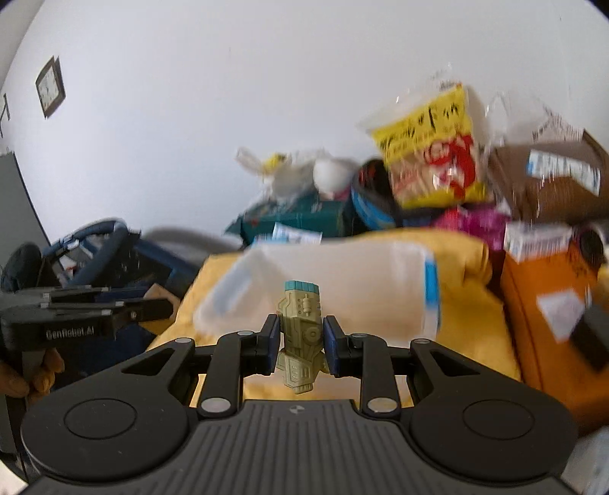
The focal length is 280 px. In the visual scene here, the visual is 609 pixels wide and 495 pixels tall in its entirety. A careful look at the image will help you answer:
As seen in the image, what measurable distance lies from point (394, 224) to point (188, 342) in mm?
537

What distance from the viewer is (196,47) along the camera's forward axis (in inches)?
24.50

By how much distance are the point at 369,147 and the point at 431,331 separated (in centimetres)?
56.8

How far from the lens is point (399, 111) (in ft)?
1.86

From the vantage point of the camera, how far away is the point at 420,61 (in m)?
0.49

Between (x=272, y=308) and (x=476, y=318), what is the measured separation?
0.34 metres

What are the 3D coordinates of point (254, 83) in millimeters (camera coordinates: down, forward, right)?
(-469, 661, -131)

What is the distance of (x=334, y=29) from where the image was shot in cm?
51.3

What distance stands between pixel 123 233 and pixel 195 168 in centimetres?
32.6

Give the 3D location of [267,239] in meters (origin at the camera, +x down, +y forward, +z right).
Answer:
(-0.036, 0.615, -0.076)

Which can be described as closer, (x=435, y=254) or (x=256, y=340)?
(x=256, y=340)

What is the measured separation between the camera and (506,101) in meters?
0.40

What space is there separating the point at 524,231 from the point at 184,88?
0.93 metres

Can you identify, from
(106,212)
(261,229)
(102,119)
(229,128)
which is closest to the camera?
(261,229)

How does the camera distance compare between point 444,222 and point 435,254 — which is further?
point 444,222

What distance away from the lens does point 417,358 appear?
0.258ft

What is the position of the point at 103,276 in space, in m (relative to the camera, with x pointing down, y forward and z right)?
(0.050, 0.575, -0.490)

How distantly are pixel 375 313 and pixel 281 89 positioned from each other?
0.60 m

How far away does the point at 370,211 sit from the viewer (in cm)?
57.8

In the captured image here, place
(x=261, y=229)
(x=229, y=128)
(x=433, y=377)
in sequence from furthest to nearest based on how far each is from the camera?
(x=229, y=128) > (x=261, y=229) > (x=433, y=377)

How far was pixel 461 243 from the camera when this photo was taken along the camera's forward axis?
0.41m

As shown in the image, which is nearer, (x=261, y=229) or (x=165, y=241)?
(x=261, y=229)

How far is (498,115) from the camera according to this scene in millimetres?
421
